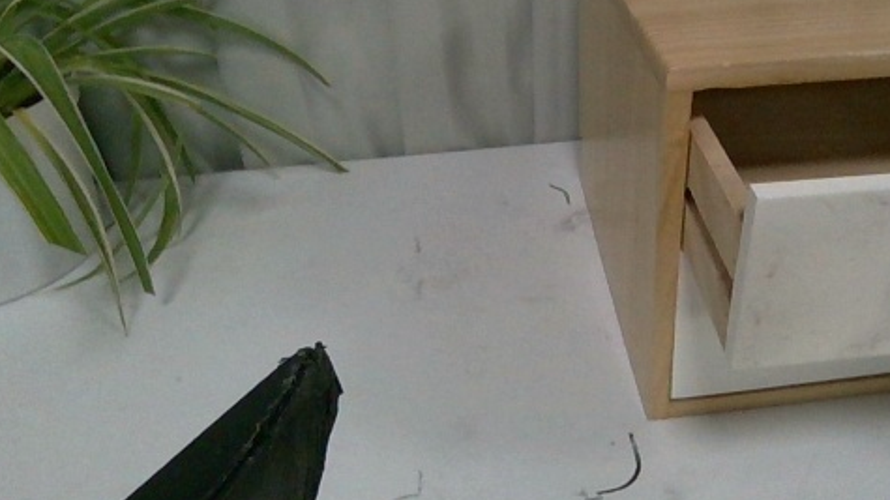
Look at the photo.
- distance left right from fingers to the drawer seen at (847,261)? I need it in cm. Use a full sentence.
- The sideways correction needed to align the end effector with the drawer seen at (847,261) is 9.4 centimeters right.
- How do I reposition the tool tip sideways and up or down so it's aimed at the small curled scrap seen at (637,469)? I need it in cm. Use a full sentence.
- To aim the arm at the small curled scrap seen at (637,469), jog it 3.7 centimeters right and 24.6 centimeters down.
- Would moving the gripper 7.4 centimeters in its pointing direction leave it still before the small curled scrap seen at (637,469)? True or false?
- true
- how far forward along the approach axis is the drawer seen at (847,261) relative to the finger tips
I need it in cm. Use a full sentence.
- Only counting the approach direction, the drawer seen at (847,261) is forward of the fingertip plane by 12.8 centimeters.
